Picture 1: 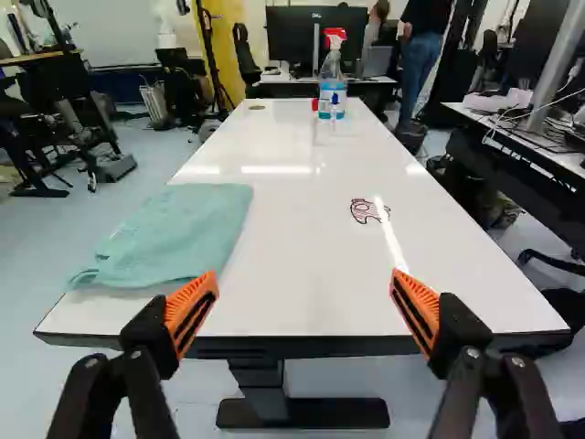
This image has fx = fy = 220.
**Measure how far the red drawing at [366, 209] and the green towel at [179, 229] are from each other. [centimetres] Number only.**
29.8

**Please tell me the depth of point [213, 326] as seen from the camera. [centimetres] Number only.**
21.7

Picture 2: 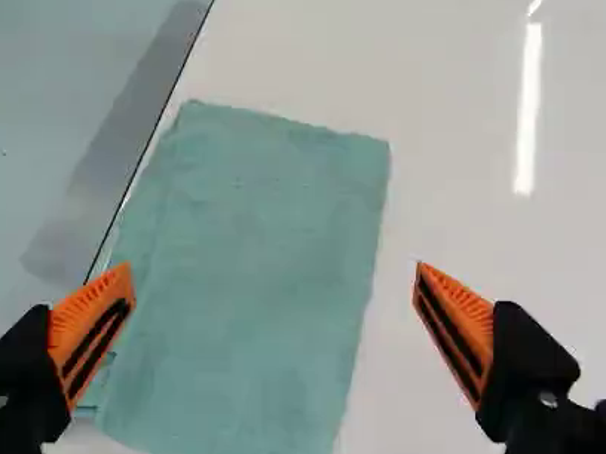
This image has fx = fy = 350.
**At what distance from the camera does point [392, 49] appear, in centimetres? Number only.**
33.3

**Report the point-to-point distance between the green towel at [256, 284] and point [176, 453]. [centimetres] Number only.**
10.8

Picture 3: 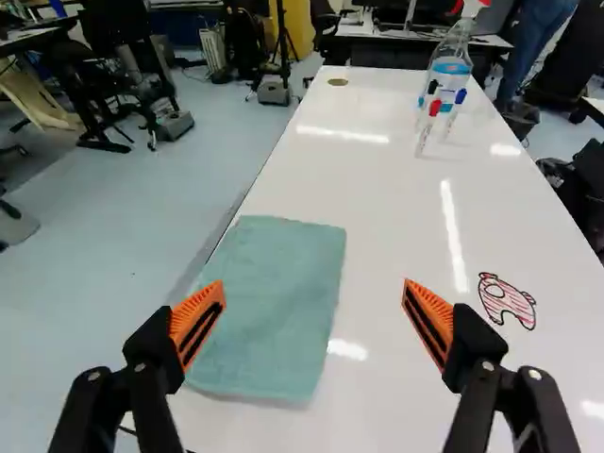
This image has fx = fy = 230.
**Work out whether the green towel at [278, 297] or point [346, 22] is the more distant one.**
point [346, 22]

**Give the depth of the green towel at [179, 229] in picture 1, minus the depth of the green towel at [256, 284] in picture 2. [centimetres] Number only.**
7.2

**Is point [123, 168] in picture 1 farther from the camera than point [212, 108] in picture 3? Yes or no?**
No.

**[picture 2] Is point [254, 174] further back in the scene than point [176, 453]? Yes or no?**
Yes.

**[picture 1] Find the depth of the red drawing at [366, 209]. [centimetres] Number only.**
37.6

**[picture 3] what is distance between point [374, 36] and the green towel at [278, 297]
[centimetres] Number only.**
175.3

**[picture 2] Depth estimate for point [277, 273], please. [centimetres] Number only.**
25.2

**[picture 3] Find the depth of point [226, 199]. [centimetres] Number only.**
157.4

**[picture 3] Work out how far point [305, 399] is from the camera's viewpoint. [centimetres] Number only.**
22.2

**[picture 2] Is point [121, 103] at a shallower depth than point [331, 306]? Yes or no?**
No.

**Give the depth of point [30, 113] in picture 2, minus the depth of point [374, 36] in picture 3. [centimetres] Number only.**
-23.5

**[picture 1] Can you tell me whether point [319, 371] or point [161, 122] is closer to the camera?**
point [319, 371]

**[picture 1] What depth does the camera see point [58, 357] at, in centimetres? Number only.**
89.9

